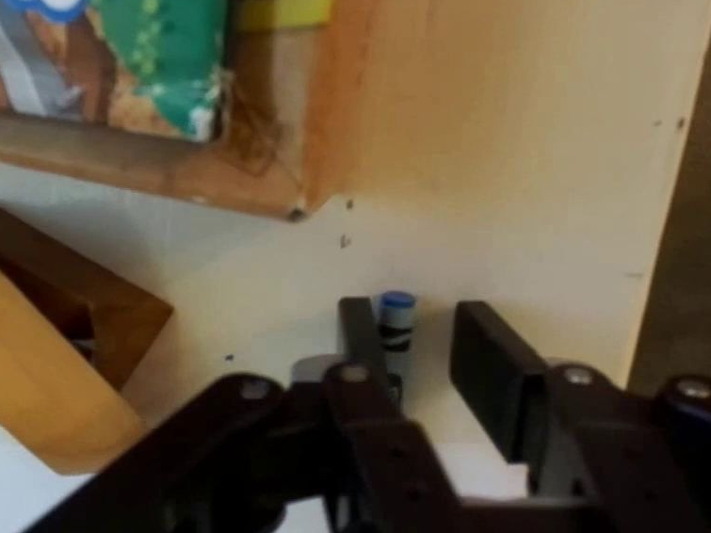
<question>If I'm looking through this camera, how far away is the counter @ (262, 294)?</question>
<answer>Looking through the camera, the counter @ (262, 294) is about 0.178 meters away.</answer>
<question>Where along the depth axis is the crayon @ (398, 321), counting from the camera?</question>
<answer>Relative to the camera, the crayon @ (398, 321) sits at a depth of 0.162 meters.</answer>
<question>distance camera the point at (524, 79)</question>
<answer>The distance between the lens and the point at (524, 79) is 0.159 meters.</answer>
